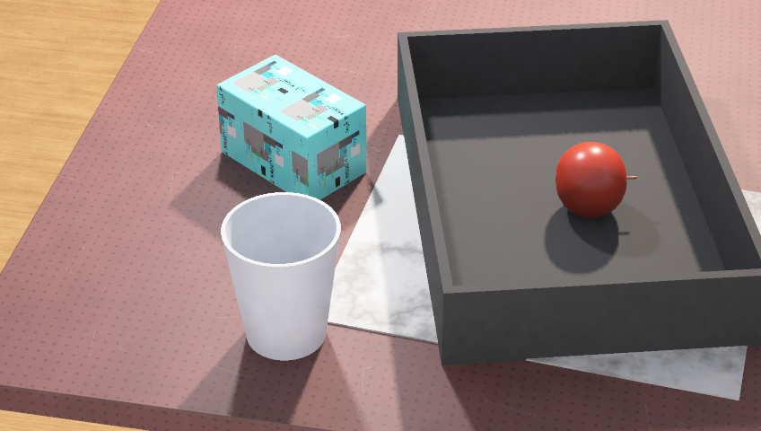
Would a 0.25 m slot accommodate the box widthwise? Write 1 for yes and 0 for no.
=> 1
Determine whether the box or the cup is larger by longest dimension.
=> Probably the box.
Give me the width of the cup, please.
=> Just about 0.08 m.
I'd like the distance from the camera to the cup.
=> The camera is 1.22 m from the cup.
